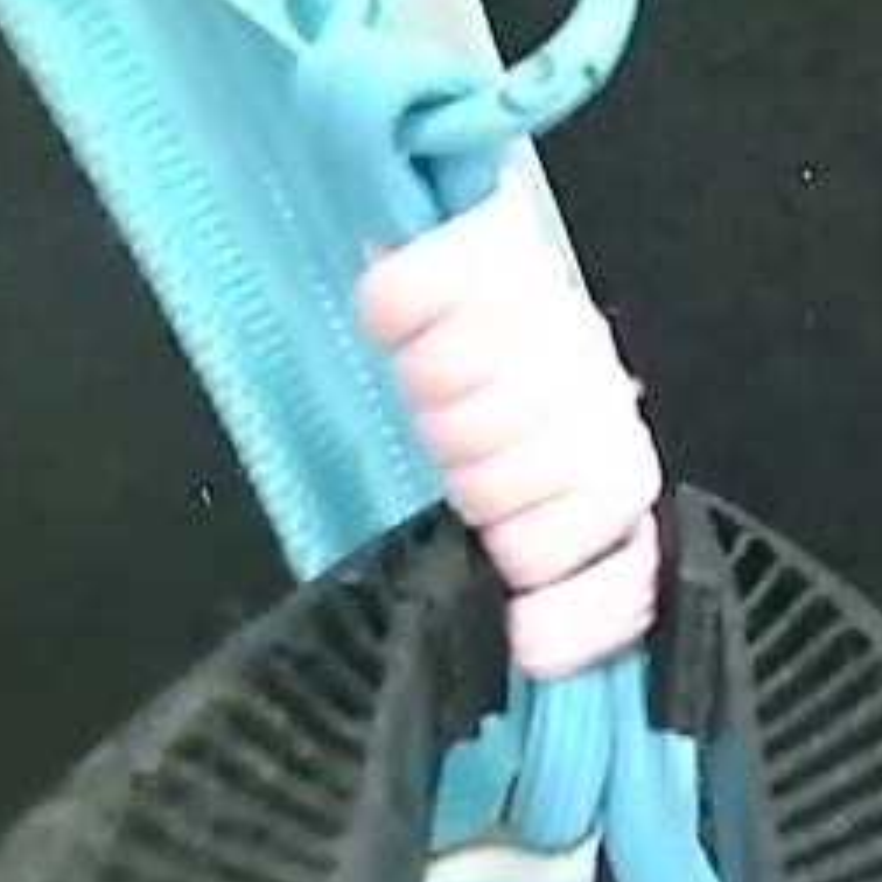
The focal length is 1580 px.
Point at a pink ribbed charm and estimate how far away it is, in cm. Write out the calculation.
Location: (516, 379)
Edges: (442, 228), (629, 642)
Apparent size = sqrt((629 - 442)^2 + (642 - 228)^2) = 454 px
True size: about 3.6 cm
Depth = focal length * true size / apparent size = 1580 * 3.6 / 454 = 12.5 cm
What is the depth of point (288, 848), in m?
0.091
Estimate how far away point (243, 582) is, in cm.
30.9
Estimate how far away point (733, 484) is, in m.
0.332
